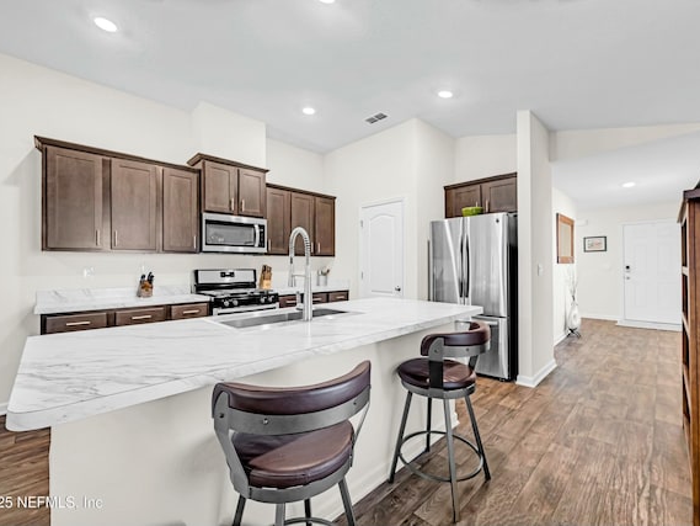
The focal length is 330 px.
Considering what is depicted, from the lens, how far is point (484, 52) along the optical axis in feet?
8.12

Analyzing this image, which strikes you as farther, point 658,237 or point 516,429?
point 658,237

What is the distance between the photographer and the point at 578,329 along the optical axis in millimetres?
5591

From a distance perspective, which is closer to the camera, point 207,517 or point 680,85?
point 207,517

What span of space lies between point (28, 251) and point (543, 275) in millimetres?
5088

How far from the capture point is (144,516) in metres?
1.10

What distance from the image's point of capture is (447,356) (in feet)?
5.38

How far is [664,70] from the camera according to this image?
241cm

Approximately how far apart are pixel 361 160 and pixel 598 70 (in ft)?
9.14

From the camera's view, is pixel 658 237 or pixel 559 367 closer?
pixel 559 367

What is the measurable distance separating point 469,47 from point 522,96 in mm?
1005

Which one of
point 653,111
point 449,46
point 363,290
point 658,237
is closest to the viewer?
point 449,46

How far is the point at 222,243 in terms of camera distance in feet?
12.4

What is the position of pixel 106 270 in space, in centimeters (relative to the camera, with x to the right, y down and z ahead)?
(-241, 7, 338)

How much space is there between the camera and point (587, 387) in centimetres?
326

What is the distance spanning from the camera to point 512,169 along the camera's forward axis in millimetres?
4051

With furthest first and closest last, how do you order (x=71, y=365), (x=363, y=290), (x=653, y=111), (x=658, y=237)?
(x=658, y=237)
(x=363, y=290)
(x=653, y=111)
(x=71, y=365)

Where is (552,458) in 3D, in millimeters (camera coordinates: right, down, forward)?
(1294, 1246, 2070)

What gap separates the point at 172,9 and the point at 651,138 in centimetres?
440

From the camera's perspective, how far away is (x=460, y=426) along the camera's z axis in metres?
2.48

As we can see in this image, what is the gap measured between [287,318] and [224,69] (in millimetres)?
2406

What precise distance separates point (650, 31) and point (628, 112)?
1.29 metres

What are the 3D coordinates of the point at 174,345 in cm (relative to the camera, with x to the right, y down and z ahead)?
(-67, 32, 130)
